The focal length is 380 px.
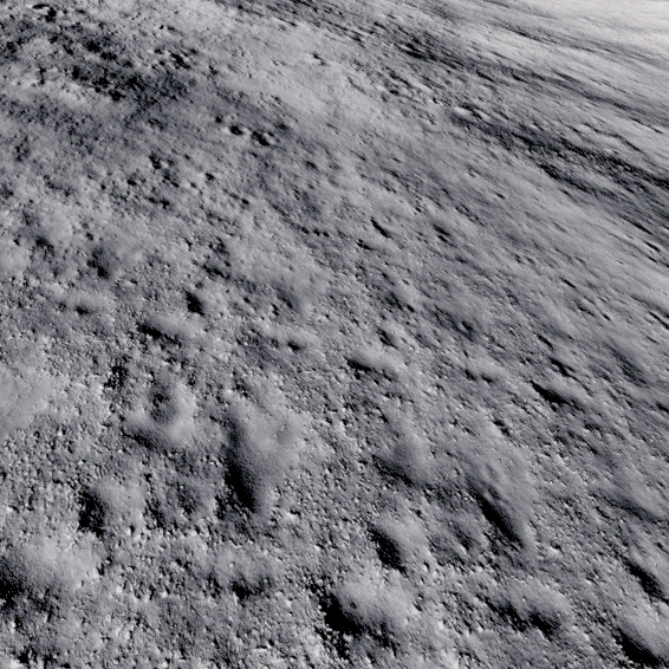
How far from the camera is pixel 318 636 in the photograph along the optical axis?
4.76 meters

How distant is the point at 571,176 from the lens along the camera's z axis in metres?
16.4

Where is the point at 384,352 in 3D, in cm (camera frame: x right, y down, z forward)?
(107, 38, 796)

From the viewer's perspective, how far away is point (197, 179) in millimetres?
11274

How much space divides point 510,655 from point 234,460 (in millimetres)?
4568

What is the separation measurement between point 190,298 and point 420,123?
593 inches

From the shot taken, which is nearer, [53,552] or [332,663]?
[332,663]

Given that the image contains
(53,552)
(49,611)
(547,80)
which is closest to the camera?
(49,611)

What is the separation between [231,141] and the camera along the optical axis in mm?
13249

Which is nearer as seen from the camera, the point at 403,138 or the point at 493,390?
the point at 493,390

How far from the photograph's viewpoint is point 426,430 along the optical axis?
22.6 feet

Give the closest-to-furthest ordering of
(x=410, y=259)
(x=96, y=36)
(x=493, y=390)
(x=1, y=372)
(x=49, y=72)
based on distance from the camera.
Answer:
(x=1, y=372)
(x=493, y=390)
(x=410, y=259)
(x=49, y=72)
(x=96, y=36)

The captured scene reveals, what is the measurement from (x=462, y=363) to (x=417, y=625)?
4.78 metres

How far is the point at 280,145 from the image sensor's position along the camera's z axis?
13.6 meters

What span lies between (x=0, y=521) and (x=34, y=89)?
1511 centimetres

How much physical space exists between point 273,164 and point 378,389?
9.03m

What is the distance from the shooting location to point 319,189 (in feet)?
39.5

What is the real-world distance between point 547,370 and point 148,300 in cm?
876

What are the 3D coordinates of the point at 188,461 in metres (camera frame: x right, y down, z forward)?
(-2.23, 1.95, 5.91)

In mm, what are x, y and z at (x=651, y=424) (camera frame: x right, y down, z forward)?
(6698, 1897, 7799)

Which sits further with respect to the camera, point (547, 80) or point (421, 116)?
point (547, 80)

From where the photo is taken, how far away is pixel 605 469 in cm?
692

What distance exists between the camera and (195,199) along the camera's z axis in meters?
10.6
